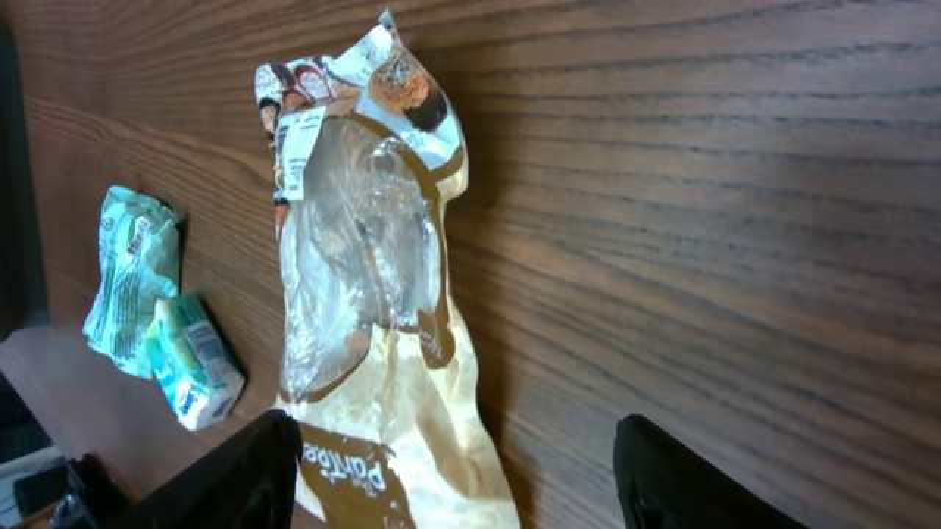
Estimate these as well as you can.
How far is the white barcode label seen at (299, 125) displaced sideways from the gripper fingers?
left 7.1cm

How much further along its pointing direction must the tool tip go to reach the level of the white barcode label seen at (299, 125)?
about 13.4cm

